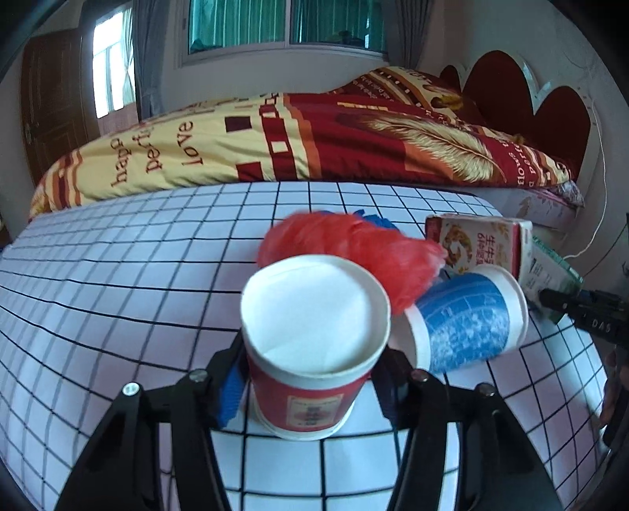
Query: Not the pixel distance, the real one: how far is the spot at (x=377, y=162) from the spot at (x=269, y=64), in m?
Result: 1.606
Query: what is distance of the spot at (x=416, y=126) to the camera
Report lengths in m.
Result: 0.403
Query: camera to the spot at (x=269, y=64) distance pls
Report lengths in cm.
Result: 125.6
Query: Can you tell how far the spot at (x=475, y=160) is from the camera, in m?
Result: 0.386
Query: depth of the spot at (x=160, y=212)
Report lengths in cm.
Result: 30.5
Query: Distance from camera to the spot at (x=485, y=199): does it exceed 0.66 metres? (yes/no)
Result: No.
